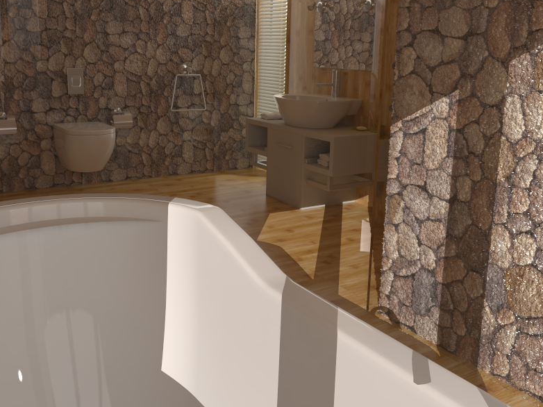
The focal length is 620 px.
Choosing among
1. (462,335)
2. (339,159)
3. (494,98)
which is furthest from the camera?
(339,159)

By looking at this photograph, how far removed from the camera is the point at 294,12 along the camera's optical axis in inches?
198

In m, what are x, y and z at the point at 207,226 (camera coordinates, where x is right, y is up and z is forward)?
(-0.17, -0.06, 1.66)

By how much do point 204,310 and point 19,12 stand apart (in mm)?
3600

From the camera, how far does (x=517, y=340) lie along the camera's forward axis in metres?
2.10

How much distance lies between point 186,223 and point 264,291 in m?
0.40

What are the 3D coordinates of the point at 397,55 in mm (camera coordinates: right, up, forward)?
(497, 585, 2406)

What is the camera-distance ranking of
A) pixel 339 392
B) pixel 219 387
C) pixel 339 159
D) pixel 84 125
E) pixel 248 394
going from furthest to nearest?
pixel 84 125 > pixel 339 159 > pixel 219 387 > pixel 248 394 > pixel 339 392

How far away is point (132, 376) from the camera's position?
183 centimetres

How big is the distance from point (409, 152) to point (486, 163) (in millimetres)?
365

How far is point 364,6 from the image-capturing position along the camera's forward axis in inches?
170

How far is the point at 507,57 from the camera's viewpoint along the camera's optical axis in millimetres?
1992

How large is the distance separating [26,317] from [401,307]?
4.84 ft

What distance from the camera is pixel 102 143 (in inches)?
177

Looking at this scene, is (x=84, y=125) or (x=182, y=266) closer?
(x=182, y=266)

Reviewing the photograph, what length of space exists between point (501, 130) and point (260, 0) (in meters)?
3.85

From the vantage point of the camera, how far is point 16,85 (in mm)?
4537

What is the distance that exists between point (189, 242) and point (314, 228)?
89.8 inches

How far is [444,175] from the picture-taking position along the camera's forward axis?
89.9 inches

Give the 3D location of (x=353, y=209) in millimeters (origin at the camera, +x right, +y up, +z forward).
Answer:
(596, -42, 4460)

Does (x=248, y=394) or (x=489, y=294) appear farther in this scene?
(x=489, y=294)

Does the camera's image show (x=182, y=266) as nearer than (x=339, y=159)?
Yes

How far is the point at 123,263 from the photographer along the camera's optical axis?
184 centimetres
